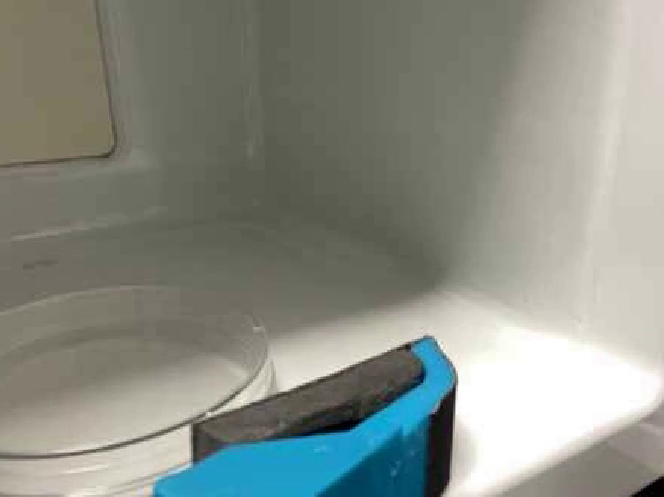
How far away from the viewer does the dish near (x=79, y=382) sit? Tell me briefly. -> 20.2 centimeters, roughly.
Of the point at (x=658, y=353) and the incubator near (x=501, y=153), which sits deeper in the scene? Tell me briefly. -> My answer is the incubator near (x=501, y=153).
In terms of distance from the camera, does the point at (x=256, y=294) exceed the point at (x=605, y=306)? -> Yes
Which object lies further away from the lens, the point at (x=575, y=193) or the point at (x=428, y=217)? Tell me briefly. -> The point at (x=428, y=217) is deeper.
